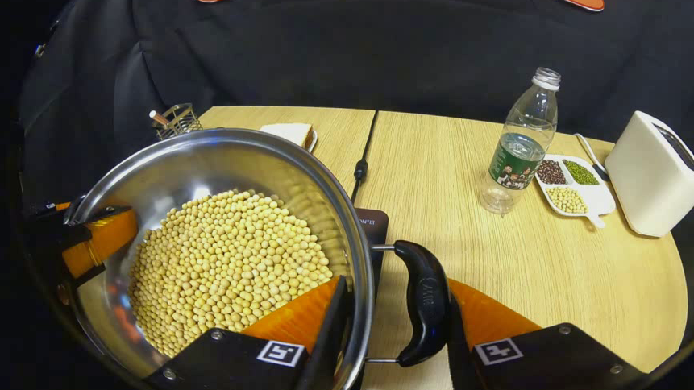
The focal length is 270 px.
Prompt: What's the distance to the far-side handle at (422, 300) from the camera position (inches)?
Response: around 4.5 in

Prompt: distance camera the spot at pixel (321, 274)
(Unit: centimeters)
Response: around 19.0 cm

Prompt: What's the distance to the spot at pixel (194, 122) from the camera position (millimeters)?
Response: around 443 mm

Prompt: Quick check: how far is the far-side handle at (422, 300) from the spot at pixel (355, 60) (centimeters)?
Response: around 52.8 cm

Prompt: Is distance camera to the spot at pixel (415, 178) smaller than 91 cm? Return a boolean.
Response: true

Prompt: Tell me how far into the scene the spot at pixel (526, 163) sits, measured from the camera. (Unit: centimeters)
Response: around 23.3 cm

